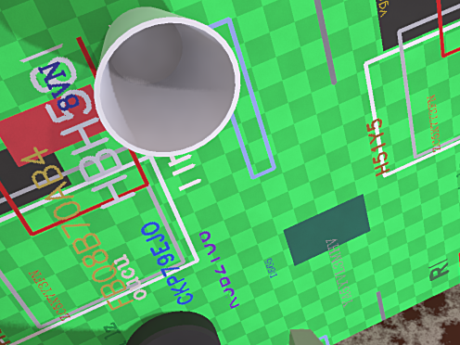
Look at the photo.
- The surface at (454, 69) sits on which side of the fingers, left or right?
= right
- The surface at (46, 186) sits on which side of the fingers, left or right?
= left
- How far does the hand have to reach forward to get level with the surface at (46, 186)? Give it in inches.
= 10.1
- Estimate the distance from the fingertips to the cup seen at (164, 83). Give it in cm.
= 25.8
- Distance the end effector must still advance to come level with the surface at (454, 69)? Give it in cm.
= 32.7
